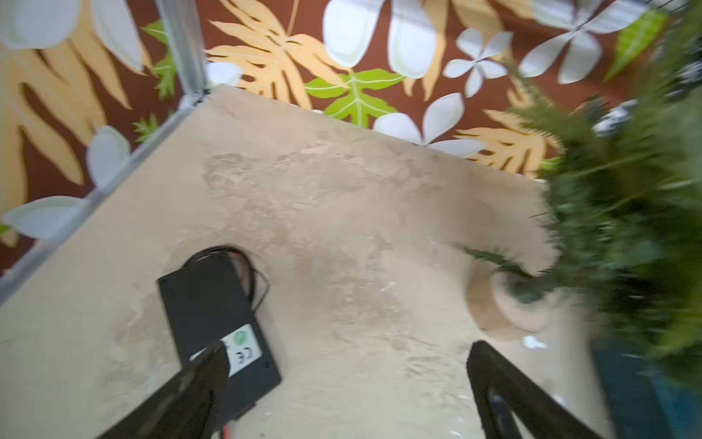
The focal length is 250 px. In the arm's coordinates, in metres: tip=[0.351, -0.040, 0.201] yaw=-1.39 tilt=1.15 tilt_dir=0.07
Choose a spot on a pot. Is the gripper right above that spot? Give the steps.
Pot: at (509, 300)
Where the gripper would land: (304, 397)
Offset right in the picture ≈ 0.219 m
Offset up in the picture ≈ 0.084 m
Picture right, in the arm's axes = (cos(yaw), sin(yaw)) = (cos(-1.39), sin(-1.39)) = (0.180, -0.984)
Picture up, in the arm's axes = (-sin(yaw), cos(yaw)) = (0.984, 0.180)
Move = offset right × picture right + offset up × picture up = 0.219 × (0.180, -0.984) + 0.084 × (0.984, 0.180) = (0.122, -0.200) m
Target = tip + move = (0.351, -0.040) + (0.122, -0.200) = (0.473, -0.240) m
Length of the move = √(0.122² + (-0.200)²) = 0.234 m
Lined up (within 0.02 m)? 0.234 ≥ 0.02, so no
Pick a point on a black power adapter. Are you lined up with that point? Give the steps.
Black power adapter: at (216, 311)
Where the gripper would land: (304, 397)
Offset right in the picture ≈ -0.094 m
Offset up in the picture ≈ 0.062 m
Picture right, in the arm's axes = (cos(yaw), sin(yaw)) = (cos(-1.39), sin(-1.39)) = (0.180, -0.984)
Picture up, in the arm's axes = (-sin(yaw), cos(yaw)) = (0.984, 0.180)
Move = offset right × picture right + offset up × picture up = -0.094 × (0.180, -0.984) + 0.062 × (0.984, 0.180) = (0.044, 0.104) m
Target = tip + move = (0.351, -0.040) + (0.044, 0.104) = (0.395, 0.064) m
Length of the move = √(0.044² + 0.104²) = 0.113 m
Lined up (within 0.02 m)? 0.113 ≥ 0.02, so no
